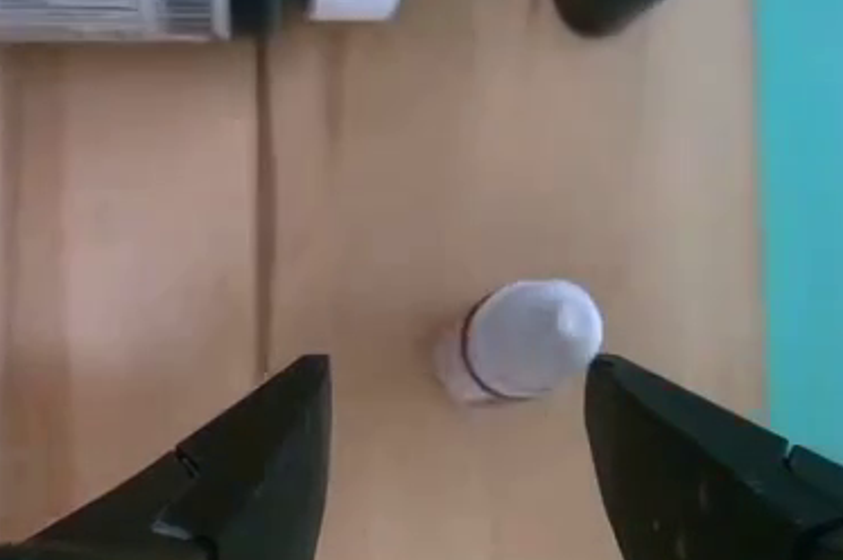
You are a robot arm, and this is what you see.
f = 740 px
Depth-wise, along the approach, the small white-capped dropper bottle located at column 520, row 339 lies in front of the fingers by 1.0 cm.
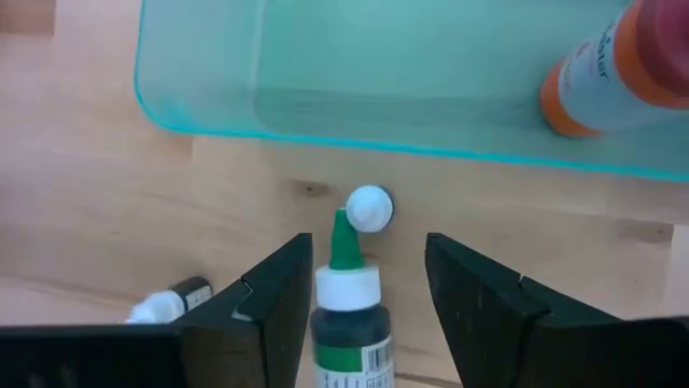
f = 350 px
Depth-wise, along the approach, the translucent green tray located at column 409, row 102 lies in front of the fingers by 7.1 cm.
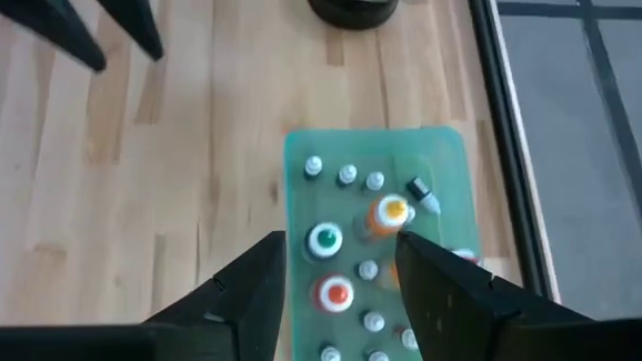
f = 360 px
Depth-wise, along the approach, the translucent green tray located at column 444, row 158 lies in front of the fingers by 32.9 cm.
